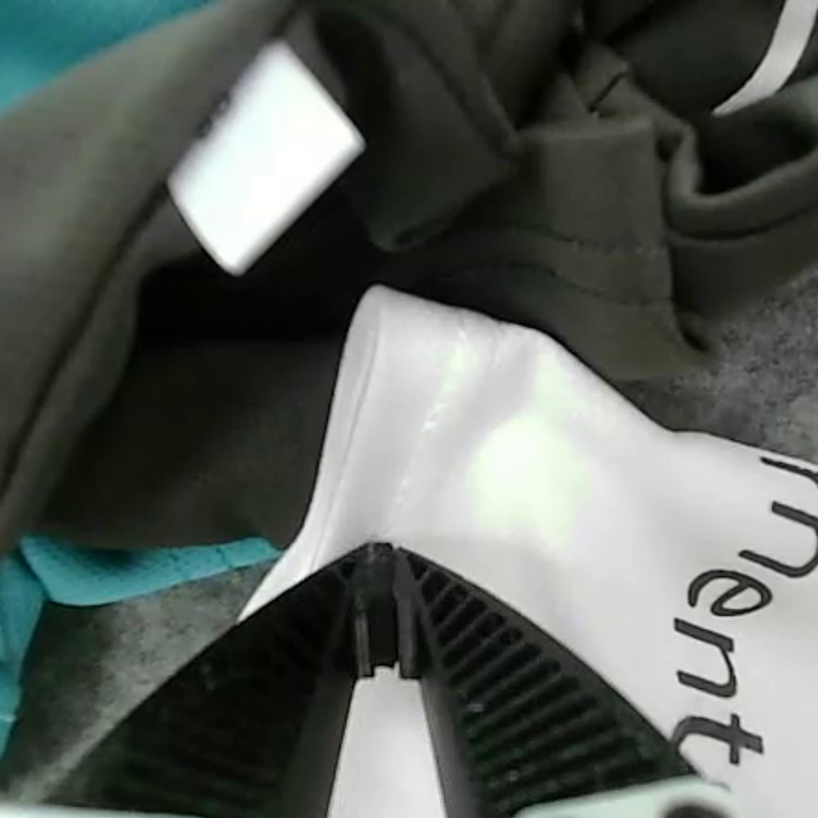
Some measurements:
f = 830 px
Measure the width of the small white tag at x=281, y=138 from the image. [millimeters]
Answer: about 16 mm
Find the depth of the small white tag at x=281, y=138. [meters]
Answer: about 0.070 m
